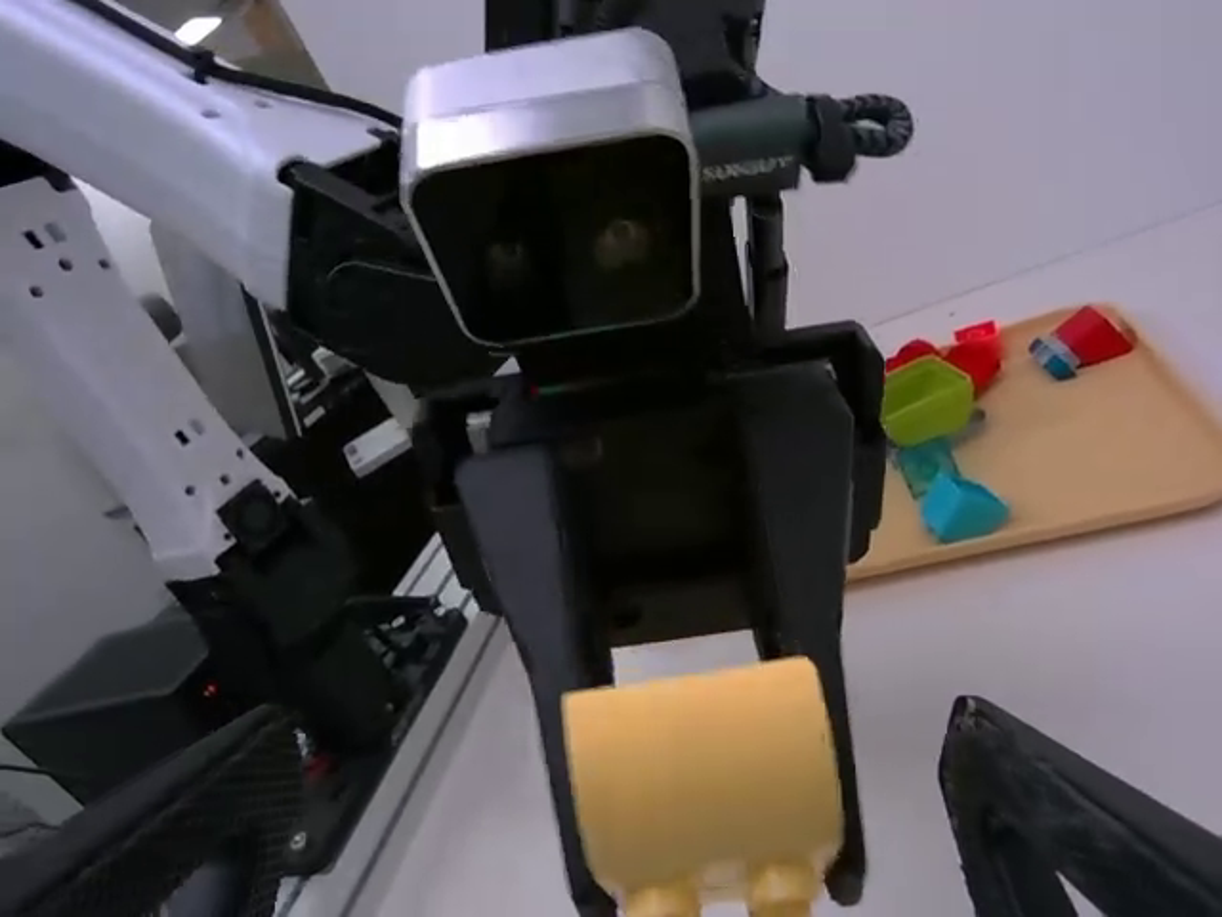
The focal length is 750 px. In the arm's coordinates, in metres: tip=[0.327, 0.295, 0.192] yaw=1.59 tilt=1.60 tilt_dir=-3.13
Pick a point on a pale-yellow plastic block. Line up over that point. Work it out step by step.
Pale-yellow plastic block: pixel (707, 784)
Where the gripper would land: (618, 742)
Offset right in the picture ≈ 0.009 m
Offset up in the picture ≈ -0.004 m
Picture right, in the arm's axes = (cos(yaw), sin(yaw)) = (cos(1.59), sin(1.59)) = (-0.019, 1.000)
Picture up, in the arm's axes = (-sin(yaw), cos(yaw)) = (-1.000, -0.019)
Move = offset right · picture right + offset up · picture up = 0.009 · (-0.019, 1.000) + (-0.004) · (-1.000, -0.019) = (0.004, 0.009) m
New position = tip + move = (0.327, 0.295) + (0.004, 0.009) = (0.331, 0.304) m
Length of the move = √(0.004² + 0.009²) = 0.010 m
Lined up already (within 0.02 m)? 0.010 < 0.02, so yes
